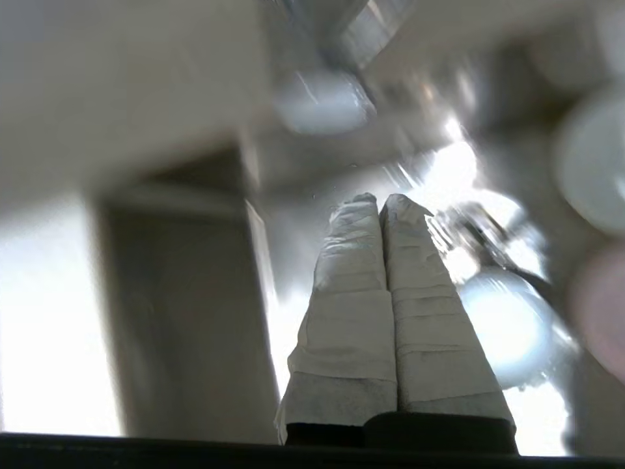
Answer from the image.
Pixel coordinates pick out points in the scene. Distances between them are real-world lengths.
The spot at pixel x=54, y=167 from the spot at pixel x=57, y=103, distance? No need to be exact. About 6cm.
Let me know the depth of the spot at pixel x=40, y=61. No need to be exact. About 36cm.
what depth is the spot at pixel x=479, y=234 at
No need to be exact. About 44cm.
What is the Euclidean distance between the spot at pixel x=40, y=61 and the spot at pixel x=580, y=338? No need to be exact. About 55cm.
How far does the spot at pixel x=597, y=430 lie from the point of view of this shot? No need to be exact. About 39cm.
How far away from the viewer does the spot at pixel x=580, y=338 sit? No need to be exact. About 40cm.
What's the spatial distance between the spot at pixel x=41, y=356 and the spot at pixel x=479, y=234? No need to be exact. About 44cm.
